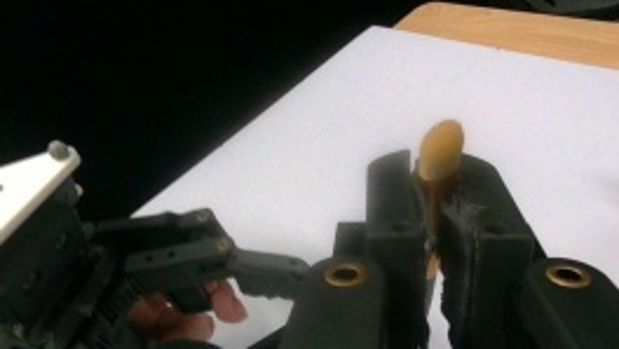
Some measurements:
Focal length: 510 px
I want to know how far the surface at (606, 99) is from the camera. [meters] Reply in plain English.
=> From the viewpoint of this photo, the surface at (606, 99) is 0.386 m away.
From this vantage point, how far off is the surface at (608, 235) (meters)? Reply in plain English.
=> From the lens, the surface at (608, 235) is about 0.303 m away.
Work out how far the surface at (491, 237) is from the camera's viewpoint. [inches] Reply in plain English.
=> From where the picture was taken, the surface at (491, 237) is about 2.8 in away.
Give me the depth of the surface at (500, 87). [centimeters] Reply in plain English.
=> The surface at (500, 87) is at a depth of 45.4 cm.
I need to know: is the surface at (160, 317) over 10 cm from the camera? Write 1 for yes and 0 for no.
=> 1
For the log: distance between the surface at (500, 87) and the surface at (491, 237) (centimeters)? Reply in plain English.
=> The surface at (500, 87) and the surface at (491, 237) sit about 42.1 cm from each other.
